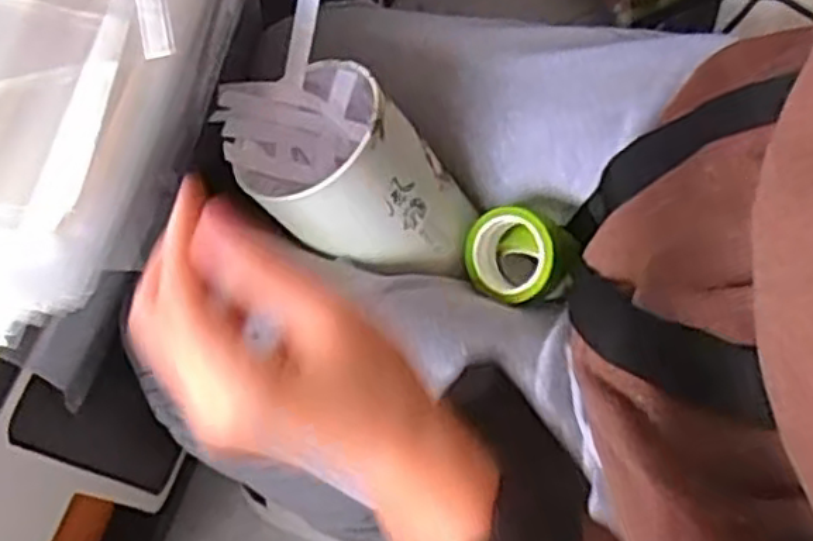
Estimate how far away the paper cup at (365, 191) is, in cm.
55.4
